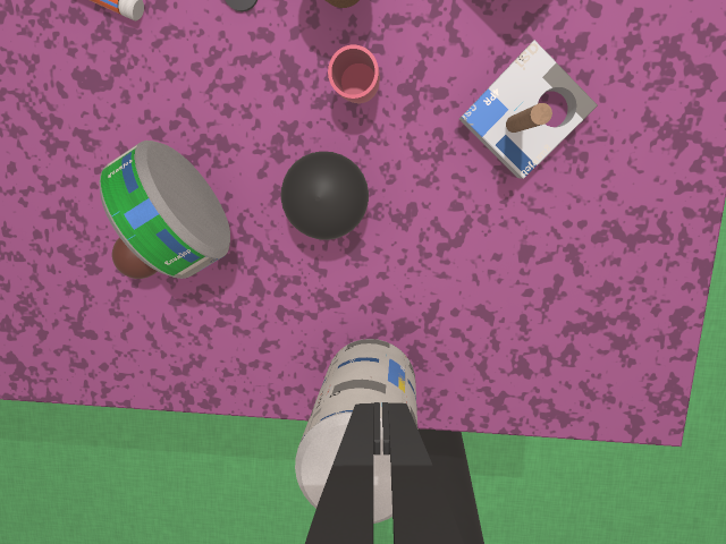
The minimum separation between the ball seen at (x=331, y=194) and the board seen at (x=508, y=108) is 7.2 cm.
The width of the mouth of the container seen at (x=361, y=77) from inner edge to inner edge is 2.6 cm.
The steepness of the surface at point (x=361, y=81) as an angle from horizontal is 0 deg.
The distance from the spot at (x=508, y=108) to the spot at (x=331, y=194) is 12.5 cm.
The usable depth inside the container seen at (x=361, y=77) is 3.7 cm.
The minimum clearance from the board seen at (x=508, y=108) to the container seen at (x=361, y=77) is 5.6 cm.
